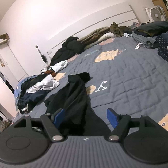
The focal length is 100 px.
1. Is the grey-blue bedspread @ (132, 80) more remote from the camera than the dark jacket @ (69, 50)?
Nope.
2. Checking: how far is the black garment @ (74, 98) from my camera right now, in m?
0.408
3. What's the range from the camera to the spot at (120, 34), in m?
1.081
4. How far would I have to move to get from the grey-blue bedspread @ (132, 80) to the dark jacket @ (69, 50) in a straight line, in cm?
121.0
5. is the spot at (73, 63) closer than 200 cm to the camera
Yep.
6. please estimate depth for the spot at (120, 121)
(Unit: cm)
7.7
